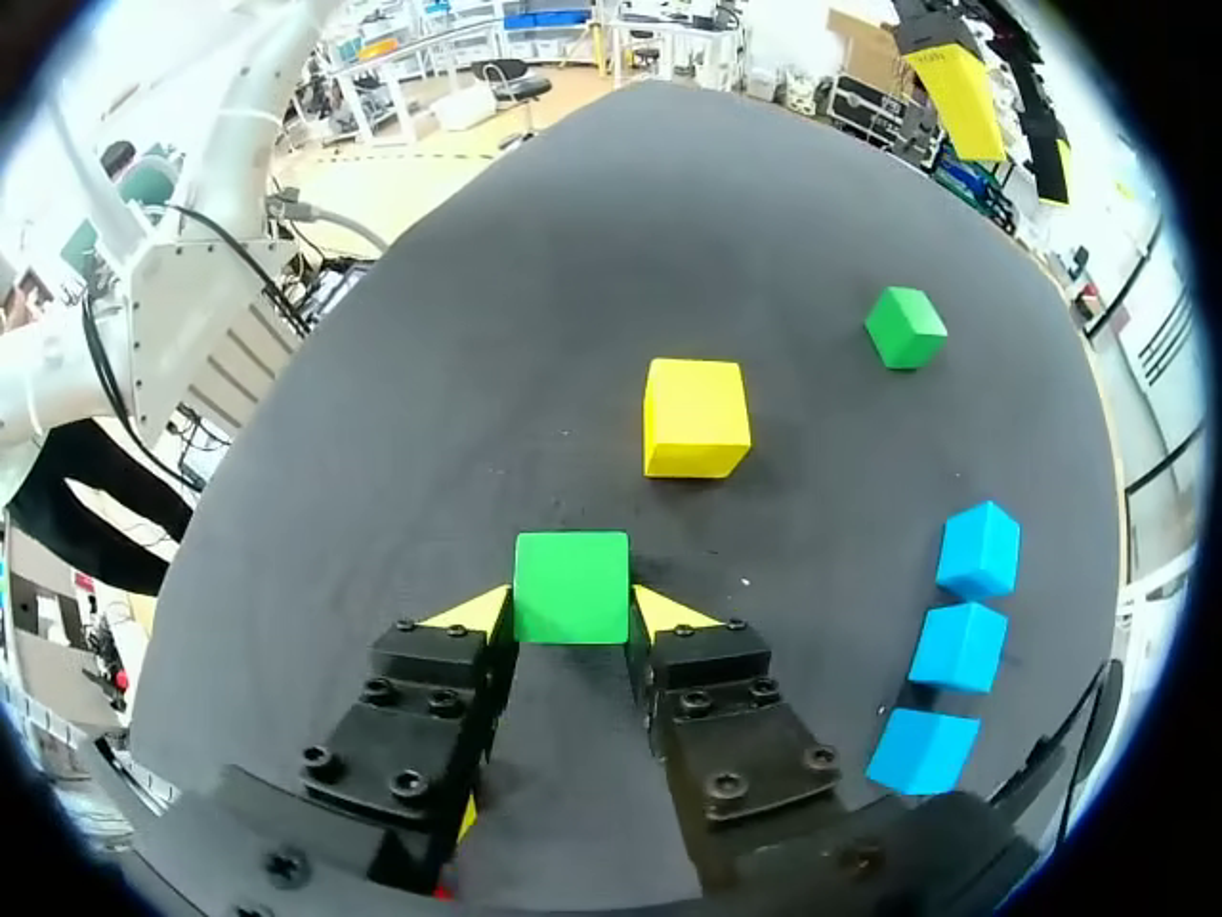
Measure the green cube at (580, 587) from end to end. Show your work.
Physical size ≈ 2.9 cm
Endpoints: (514, 587), (629, 587)
Size in the image = 629 - 514 = 115 px
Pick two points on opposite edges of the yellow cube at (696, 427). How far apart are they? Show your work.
Physical size ≈ 3.8 cm
Endpoints: (696, 362), (696, 476)
Size in the image = 476 - 362 = 114 px
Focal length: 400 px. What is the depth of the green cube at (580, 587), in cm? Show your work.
Distance = focal length * physical size / size in the image = 400 * 2.9 / 115 = 10.1 cm
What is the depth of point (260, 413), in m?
0.16
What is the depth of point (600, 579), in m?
0.10
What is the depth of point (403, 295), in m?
0.19
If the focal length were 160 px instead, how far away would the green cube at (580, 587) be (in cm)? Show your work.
Distance = focal length * physical size / size in the image = 160 * 2.9 / 115 = 4.0 cm
